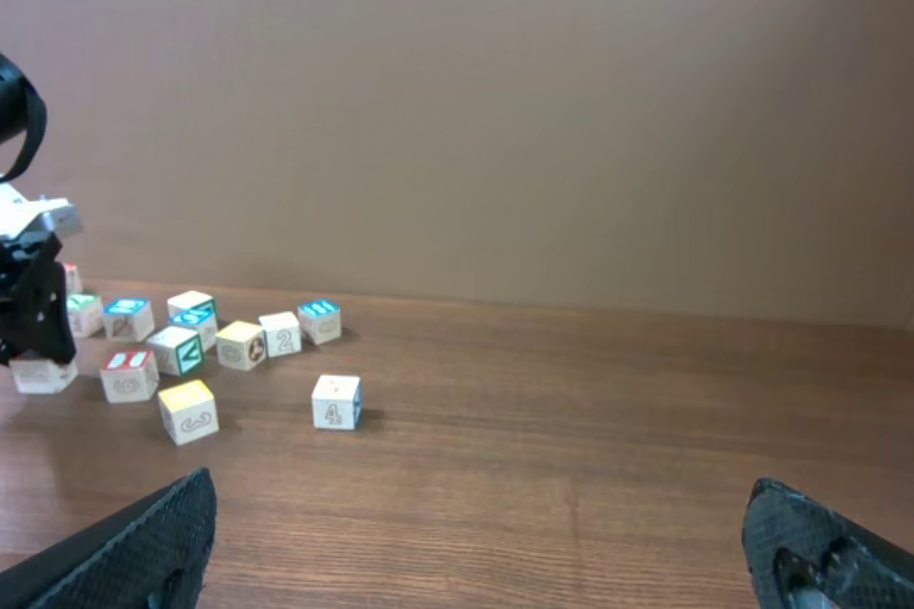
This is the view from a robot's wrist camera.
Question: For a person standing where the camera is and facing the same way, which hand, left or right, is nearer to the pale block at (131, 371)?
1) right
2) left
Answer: 2)

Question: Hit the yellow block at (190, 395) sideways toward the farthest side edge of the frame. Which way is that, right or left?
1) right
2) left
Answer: 1)

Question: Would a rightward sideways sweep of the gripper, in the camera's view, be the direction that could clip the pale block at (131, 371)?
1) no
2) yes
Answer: 1)

